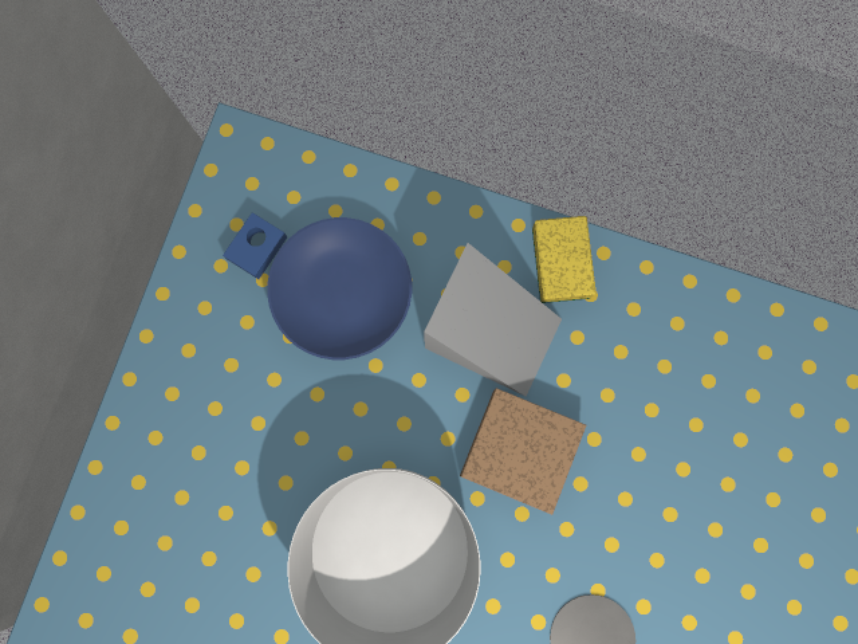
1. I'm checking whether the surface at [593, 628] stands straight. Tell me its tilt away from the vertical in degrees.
about 90°
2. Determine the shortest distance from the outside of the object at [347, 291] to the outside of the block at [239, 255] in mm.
about 12 millimeters
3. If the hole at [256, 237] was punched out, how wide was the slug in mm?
about 23 millimeters
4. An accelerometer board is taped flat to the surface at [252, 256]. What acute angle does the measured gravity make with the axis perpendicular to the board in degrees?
about 0°
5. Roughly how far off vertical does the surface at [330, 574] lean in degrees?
about 90°
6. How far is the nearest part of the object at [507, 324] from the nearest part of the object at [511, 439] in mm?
about 8 millimeters
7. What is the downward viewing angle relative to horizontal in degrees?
about 82°
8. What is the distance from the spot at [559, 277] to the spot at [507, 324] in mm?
about 94 millimeters
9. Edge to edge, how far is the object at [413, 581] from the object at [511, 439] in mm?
about 23 millimeters
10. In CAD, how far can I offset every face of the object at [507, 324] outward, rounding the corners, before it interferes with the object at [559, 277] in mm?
about 7 millimeters
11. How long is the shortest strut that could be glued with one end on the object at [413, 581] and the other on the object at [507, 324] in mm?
about 132 millimeters
